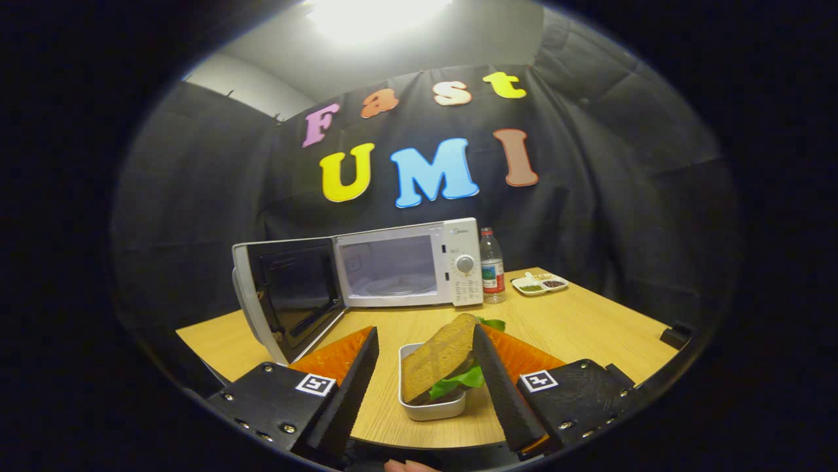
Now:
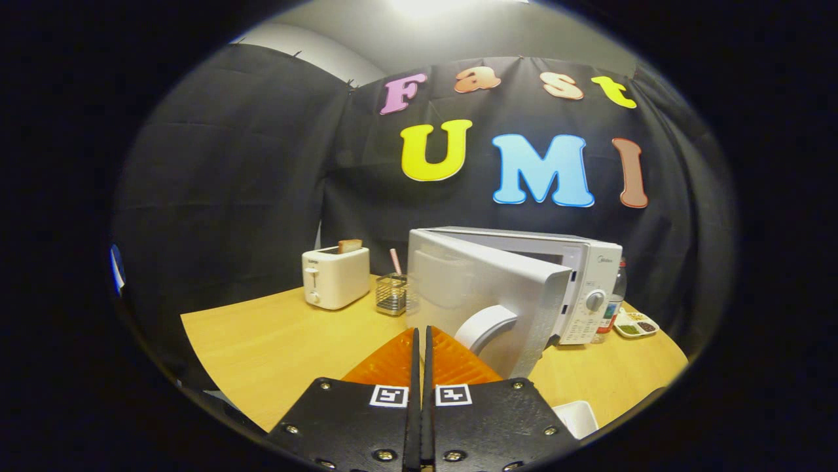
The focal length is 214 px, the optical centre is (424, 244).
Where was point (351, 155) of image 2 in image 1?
[282, 188]
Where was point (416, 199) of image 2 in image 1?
[339, 217]
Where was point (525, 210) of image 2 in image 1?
[423, 209]
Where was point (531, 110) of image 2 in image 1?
[423, 122]
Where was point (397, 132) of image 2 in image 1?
[317, 162]
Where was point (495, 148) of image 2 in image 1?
[393, 163]
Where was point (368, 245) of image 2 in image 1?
hidden
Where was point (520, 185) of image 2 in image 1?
[415, 189]
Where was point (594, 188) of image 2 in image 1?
[479, 178]
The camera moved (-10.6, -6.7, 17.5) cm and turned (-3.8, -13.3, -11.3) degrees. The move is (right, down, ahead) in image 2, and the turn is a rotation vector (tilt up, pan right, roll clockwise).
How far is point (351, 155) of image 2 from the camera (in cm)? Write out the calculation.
Match in image 1: (282, 188)
Lens distortion: too large to triangulate
Depth ≈ 93.7 cm
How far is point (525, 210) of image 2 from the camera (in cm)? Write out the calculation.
Match in image 1: (423, 209)
Lens distortion: too large to triangulate
Depth ≈ 64.7 cm
